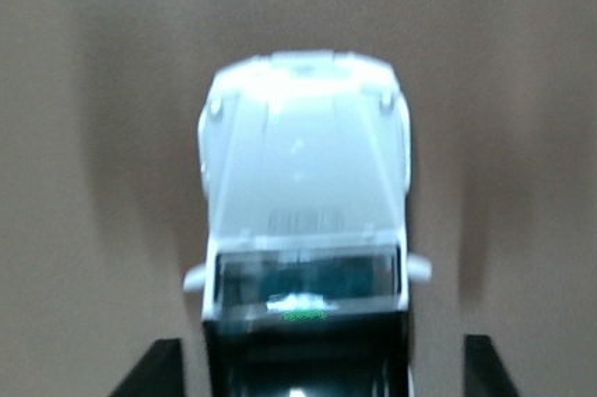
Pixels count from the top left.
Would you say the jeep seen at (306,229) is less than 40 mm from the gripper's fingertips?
no
